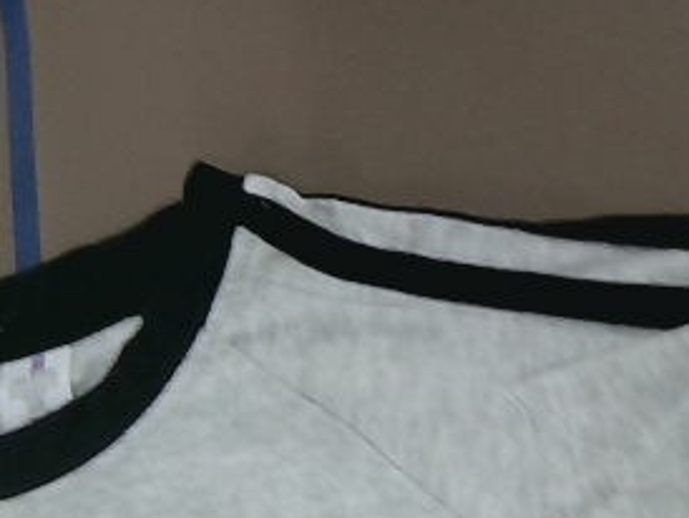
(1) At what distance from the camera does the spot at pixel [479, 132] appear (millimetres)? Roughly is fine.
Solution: Approximately 325 millimetres
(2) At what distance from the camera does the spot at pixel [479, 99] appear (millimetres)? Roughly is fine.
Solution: Approximately 327 millimetres
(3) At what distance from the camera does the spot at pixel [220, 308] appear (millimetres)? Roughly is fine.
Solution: Approximately 346 millimetres
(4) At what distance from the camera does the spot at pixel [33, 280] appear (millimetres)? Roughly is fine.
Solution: Approximately 383 millimetres
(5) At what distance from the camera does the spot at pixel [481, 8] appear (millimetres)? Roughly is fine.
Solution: Approximately 333 millimetres
